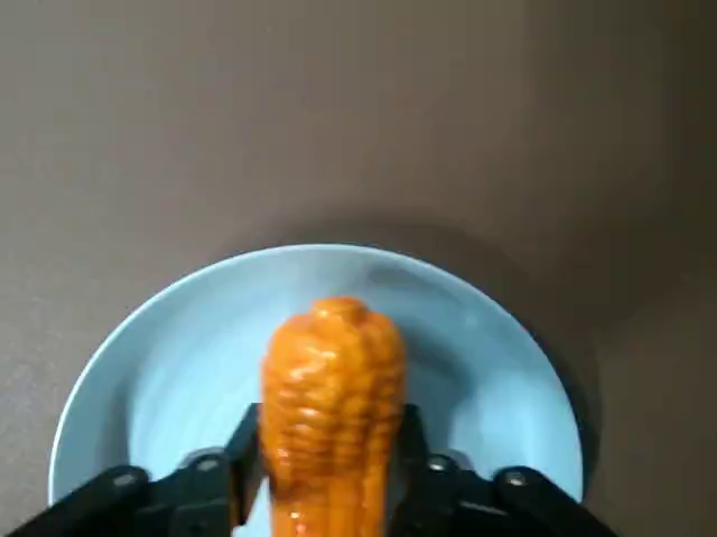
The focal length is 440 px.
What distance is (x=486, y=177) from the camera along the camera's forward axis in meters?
0.152

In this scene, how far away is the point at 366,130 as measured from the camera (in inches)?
5.79

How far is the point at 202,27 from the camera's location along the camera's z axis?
13.9 centimetres

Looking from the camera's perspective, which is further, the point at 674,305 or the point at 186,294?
the point at 674,305

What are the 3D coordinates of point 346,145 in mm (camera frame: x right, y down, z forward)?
(-5, -42, 148)

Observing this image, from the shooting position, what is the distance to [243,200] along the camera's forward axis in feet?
0.490

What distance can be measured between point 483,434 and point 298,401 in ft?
0.276

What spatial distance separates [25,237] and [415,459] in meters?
0.148

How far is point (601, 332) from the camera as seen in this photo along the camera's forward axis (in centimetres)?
16.3

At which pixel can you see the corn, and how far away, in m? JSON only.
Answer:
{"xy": [332, 386], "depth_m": 0.114}

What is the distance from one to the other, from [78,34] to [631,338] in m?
0.220

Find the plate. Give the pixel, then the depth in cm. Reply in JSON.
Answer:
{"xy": [158, 369], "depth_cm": 15.3}

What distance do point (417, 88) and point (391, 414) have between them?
0.346 feet

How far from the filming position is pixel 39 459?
16.3cm

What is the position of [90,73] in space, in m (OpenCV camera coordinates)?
(-0.088, -0.064, 0.140)

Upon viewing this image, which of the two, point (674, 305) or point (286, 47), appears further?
point (674, 305)

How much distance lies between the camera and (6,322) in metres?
0.153

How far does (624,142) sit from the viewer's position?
0.151 metres
